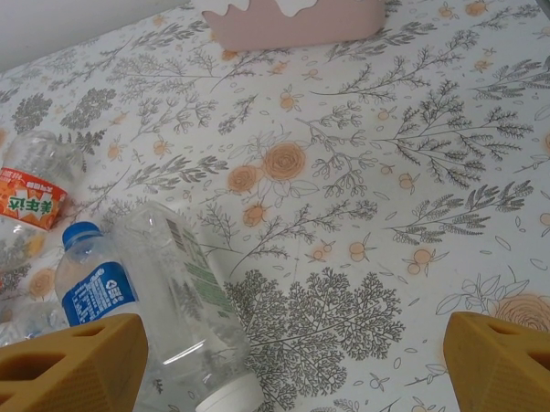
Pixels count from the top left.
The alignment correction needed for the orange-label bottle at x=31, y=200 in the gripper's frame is 238 mm to the left and 71 mm down.
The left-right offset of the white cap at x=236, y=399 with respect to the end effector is 34 mm to the left.
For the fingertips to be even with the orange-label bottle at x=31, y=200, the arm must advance 221 mm.
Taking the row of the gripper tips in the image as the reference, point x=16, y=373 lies below it.
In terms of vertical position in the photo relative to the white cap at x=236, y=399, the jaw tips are further up.
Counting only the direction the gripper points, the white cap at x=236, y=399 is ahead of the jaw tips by 68 mm.
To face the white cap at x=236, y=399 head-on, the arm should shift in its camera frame down.
